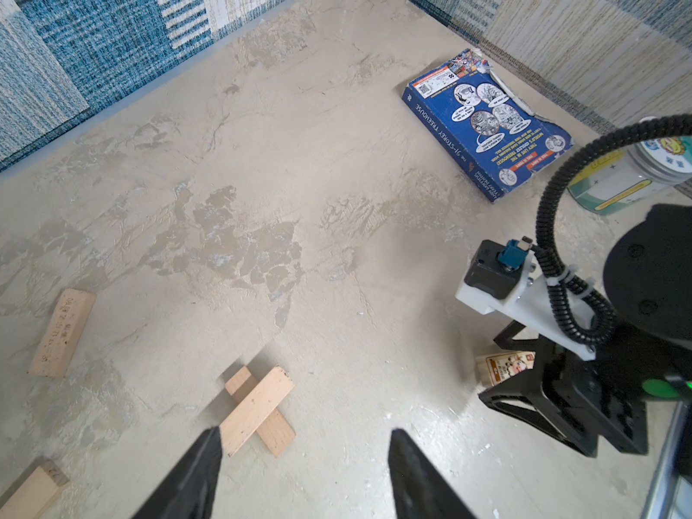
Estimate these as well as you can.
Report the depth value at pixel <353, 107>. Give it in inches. around 16.6in
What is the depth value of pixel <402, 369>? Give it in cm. around 31.9cm
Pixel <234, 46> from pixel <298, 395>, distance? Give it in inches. around 18.3in
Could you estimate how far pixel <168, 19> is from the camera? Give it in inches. around 14.2in
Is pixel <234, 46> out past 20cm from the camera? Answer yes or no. yes
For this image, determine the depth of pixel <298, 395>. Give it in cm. around 28.7cm
